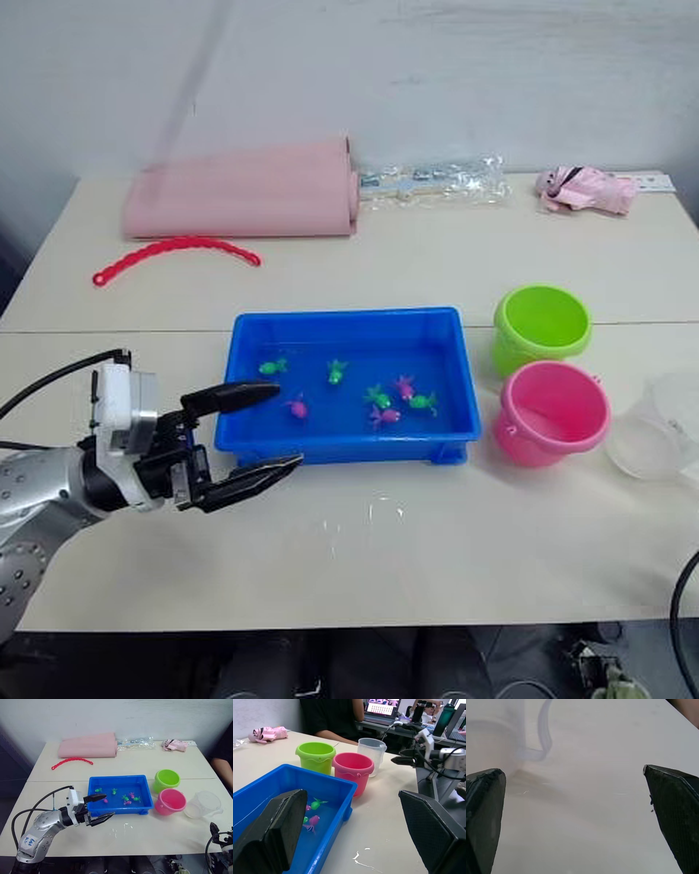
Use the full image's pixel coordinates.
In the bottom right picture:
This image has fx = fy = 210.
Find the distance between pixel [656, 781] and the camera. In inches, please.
roughly 3.6 inches

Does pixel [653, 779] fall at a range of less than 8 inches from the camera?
yes

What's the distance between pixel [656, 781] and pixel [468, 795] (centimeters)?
roughly 7.5 centimeters

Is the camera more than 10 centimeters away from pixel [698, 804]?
no

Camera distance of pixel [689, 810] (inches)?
roughly 2.8 inches

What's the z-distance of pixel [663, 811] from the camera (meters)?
roughly 0.088 meters

